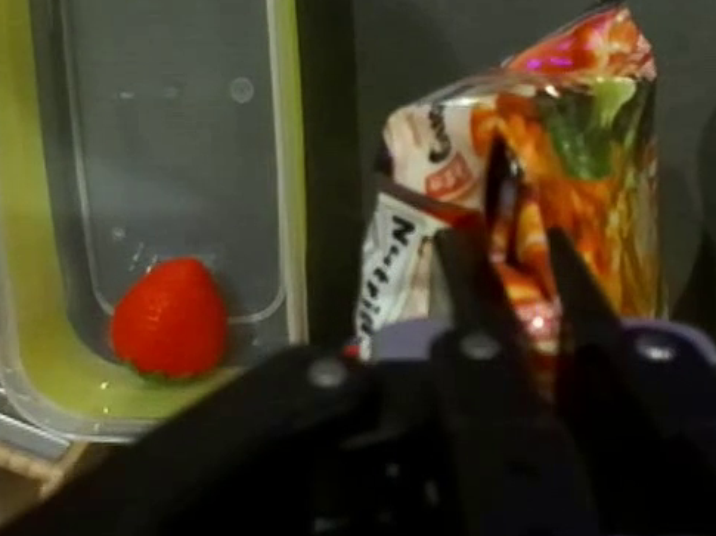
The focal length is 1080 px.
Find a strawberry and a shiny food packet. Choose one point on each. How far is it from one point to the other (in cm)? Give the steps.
Strawberry: at (173, 315), depth ~ 41.0 cm
Shiny food packet: at (521, 149), depth ~ 16.5 cm
Gap in the image plane ~ 10.1 cm
Depth gap = 41.0 - 16.5 = 24.5 cm
Distance = sqrt(gap in the image plane**2 + depth gap**2) = sqrt(10.1**2 + 24.5**2) = 26.5 cm
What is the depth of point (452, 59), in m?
0.42
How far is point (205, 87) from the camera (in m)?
0.43
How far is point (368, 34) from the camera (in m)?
0.42
